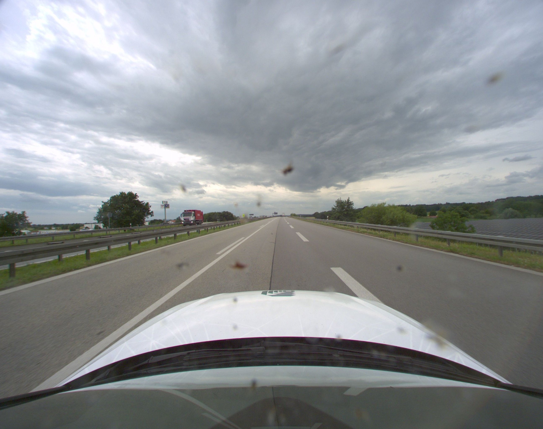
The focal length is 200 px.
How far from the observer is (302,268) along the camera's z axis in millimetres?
5522

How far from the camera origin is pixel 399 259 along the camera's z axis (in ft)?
21.4

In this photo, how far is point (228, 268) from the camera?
5753 millimetres

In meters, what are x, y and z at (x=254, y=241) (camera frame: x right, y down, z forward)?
(-1.18, 1.56, 11.26)

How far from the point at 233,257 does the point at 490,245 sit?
10.3 metres

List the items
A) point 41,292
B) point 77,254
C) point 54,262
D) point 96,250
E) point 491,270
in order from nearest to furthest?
point 41,292
point 491,270
point 54,262
point 77,254
point 96,250

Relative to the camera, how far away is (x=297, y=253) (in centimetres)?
779

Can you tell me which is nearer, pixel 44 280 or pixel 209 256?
pixel 44 280

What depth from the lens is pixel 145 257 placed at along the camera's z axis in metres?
7.32

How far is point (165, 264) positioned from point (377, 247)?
8.25 m

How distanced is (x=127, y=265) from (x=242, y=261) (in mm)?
3361

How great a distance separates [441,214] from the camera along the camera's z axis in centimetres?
2196

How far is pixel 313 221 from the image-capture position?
37.0m

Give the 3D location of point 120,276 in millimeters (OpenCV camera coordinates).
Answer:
(-3848, 1545, 5044)

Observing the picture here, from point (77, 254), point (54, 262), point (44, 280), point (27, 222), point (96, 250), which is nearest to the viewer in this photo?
point (44, 280)

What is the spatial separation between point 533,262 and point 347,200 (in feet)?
125

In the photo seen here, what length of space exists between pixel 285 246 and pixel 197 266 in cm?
458

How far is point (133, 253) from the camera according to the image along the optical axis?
823 centimetres

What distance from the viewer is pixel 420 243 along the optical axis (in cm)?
937

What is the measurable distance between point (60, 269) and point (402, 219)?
26.5 metres

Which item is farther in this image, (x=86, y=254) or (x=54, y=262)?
(x=86, y=254)

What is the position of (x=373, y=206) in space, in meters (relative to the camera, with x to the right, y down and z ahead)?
(11.92, -0.88, 24.59)
